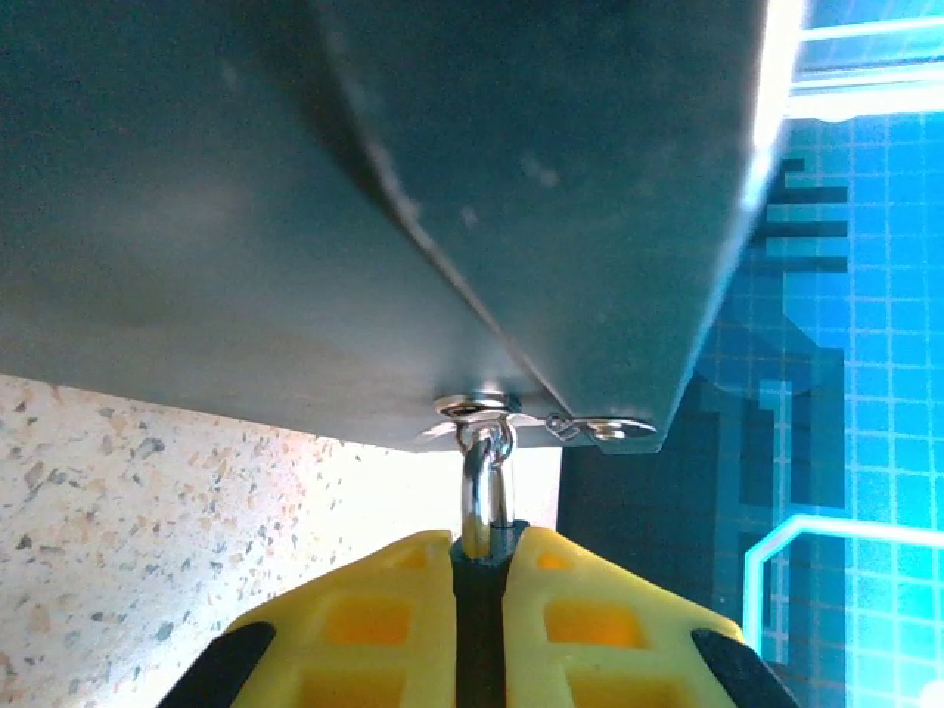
The move that takes the tool tip to the padlock at (483, 494), in its own frame, is 0.0 cm right, 1.5 cm up and 0.0 cm back.
